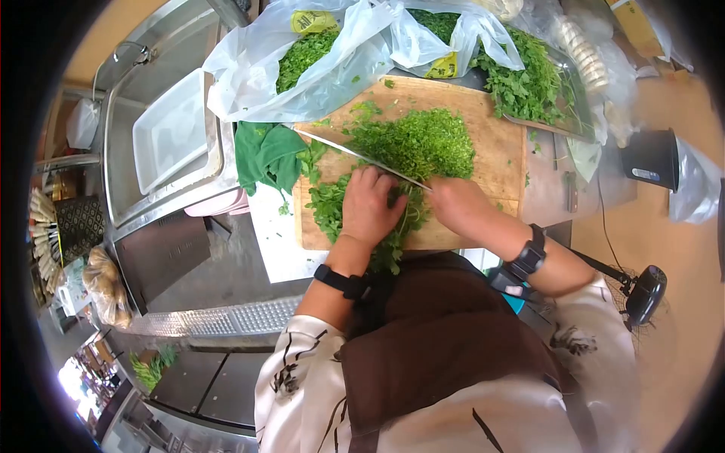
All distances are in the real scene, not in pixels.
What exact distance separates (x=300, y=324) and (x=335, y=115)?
13.65 inches

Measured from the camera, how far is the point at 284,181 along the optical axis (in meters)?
0.392

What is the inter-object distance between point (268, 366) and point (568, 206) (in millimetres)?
760

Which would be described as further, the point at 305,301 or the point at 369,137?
the point at 369,137

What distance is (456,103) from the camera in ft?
1.310

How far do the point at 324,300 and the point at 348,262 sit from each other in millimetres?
65

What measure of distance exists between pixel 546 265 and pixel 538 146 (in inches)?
14.92

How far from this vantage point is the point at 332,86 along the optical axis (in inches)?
12.98

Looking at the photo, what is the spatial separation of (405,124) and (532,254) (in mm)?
299

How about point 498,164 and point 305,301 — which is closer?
point 305,301

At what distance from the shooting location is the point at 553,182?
1.623 ft

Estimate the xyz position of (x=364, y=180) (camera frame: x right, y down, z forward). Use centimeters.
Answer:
(-3.2, -7.3, 34.4)

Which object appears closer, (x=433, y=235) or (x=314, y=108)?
(x=314, y=108)

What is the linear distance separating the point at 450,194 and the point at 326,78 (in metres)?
0.276

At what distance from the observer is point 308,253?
0.458 meters

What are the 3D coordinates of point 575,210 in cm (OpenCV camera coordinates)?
(54.6, -5.3, 50.1)

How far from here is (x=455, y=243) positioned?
0.453 m

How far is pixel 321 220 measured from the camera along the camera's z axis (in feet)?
1.279

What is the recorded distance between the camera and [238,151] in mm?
367

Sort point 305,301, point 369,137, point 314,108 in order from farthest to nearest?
point 369,137, point 314,108, point 305,301

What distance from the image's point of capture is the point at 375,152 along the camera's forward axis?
1.279ft

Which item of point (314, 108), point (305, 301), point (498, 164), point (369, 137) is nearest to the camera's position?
point (305, 301)

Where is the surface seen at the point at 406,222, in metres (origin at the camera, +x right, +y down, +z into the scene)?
(0.038, -0.012, 0.414)
